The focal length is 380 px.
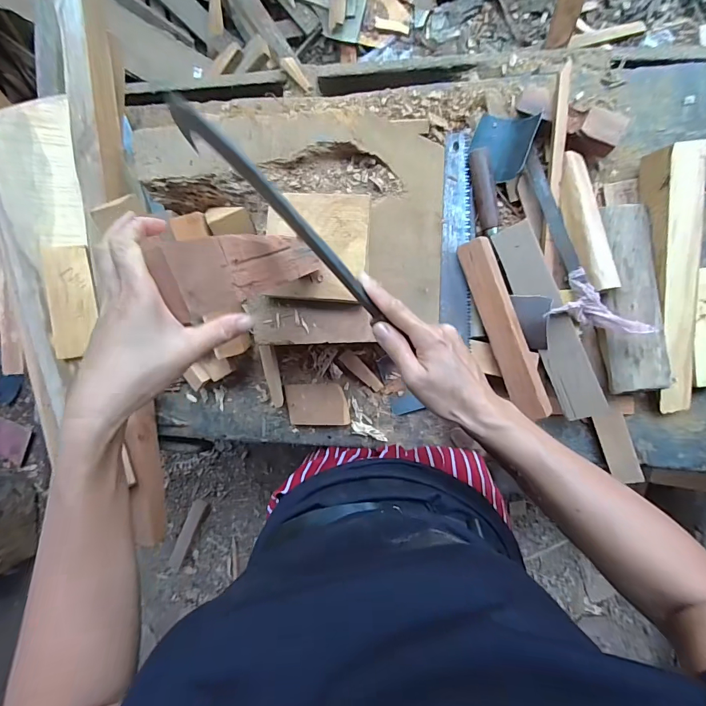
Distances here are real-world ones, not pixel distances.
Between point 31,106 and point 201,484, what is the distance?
1236 millimetres

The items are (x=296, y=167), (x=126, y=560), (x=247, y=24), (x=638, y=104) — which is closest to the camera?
(x=126, y=560)

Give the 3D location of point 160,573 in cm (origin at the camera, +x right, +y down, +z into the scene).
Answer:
(-73.5, 83.9, 145.2)

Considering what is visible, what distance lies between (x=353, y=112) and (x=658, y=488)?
1412 mm

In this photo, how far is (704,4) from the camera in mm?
1027

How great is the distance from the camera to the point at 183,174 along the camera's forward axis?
1.790 ft

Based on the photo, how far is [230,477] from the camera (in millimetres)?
1439

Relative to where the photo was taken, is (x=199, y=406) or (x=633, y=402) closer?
(x=633, y=402)

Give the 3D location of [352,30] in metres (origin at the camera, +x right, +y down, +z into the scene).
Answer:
(-0.001, -0.987, 1.167)

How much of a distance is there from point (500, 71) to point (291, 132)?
42.8 centimetres

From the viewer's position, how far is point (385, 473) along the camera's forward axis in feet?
1.319

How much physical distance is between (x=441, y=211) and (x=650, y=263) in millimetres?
329

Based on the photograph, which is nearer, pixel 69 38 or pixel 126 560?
pixel 126 560

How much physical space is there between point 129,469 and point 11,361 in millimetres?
341

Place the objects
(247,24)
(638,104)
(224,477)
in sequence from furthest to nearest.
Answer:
(224,477)
(247,24)
(638,104)

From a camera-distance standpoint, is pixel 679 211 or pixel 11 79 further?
pixel 11 79

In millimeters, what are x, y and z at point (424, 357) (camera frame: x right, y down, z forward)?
(63, 4, 336)

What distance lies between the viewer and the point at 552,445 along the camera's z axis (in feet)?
1.072

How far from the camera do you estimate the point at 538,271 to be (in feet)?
1.935

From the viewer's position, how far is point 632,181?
61.0cm

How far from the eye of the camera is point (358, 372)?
0.683m

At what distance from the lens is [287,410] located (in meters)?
0.697

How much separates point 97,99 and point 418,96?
19.92 inches
